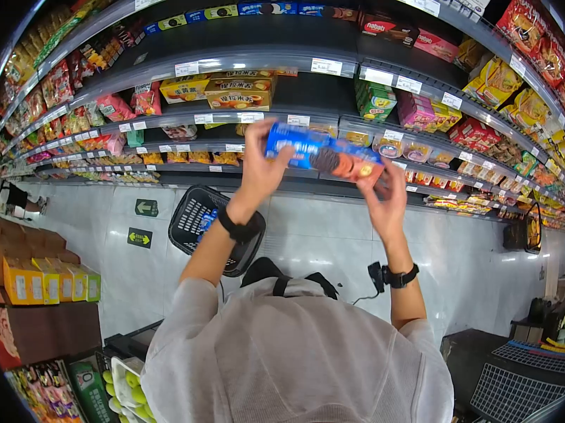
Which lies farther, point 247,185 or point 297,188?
point 297,188

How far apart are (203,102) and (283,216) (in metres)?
1.004

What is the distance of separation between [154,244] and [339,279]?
154.0cm

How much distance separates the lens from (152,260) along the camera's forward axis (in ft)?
5.145

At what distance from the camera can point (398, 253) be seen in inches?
14.78

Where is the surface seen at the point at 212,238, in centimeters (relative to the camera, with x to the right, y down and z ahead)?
(-12.9, 5.0, 38.5)

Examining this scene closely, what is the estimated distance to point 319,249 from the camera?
1574 millimetres

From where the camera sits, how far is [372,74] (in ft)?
1.576

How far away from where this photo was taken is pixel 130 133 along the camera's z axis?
3.193 feet

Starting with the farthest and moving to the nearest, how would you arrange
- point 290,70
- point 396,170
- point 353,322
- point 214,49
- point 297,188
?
point 297,188 → point 290,70 → point 214,49 → point 396,170 → point 353,322

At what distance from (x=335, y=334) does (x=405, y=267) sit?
21.8 cm

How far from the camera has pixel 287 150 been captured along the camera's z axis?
0.324 metres

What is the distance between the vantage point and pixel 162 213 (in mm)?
1676

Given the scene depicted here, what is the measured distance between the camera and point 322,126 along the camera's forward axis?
2.988 feet

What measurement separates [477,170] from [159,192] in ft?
7.926

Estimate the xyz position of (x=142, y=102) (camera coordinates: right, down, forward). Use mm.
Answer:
(-616, -471, 708)

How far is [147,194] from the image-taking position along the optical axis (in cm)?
169.1

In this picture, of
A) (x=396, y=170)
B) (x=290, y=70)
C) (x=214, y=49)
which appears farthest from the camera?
(x=290, y=70)

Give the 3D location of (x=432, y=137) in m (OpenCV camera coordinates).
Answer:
(0.641, -0.323, 0.734)

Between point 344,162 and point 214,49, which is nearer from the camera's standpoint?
point 344,162

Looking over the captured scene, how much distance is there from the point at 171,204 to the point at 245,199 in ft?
5.135

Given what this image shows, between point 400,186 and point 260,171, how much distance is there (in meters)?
0.247
